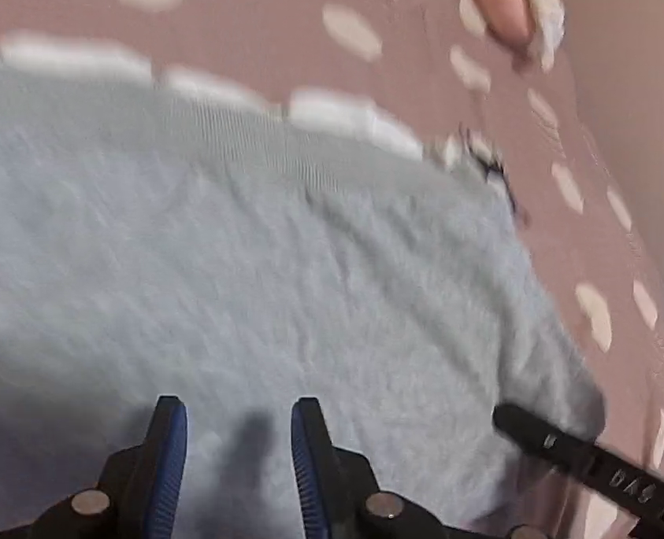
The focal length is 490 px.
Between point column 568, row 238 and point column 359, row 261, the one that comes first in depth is point column 359, row 261.
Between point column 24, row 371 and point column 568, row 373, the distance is 26.0cm.
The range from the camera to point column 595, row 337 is 39.7cm.
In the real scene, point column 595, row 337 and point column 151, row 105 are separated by 39.9cm, point to point.
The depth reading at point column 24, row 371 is 13.2cm.
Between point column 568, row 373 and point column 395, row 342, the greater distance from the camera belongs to point column 568, row 373.
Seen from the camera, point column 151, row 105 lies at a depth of 19.4cm.
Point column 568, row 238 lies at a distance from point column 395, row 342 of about 33.2cm.
